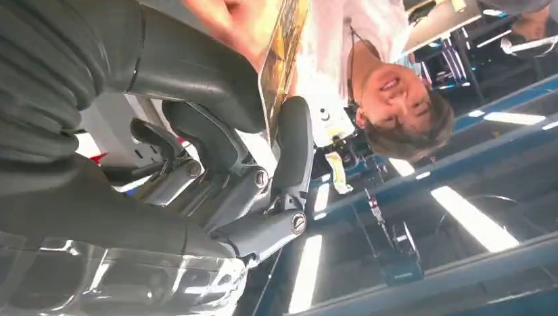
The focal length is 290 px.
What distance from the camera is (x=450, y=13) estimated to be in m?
2.457

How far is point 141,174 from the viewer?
3.885 feet

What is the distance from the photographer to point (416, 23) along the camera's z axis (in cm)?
238.8

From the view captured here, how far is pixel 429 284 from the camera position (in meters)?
2.032

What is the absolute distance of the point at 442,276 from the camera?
200.5cm

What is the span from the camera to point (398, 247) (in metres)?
1.979

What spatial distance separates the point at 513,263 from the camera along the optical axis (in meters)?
1.885

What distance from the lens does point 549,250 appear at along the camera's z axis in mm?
1824

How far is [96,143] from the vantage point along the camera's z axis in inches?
49.77
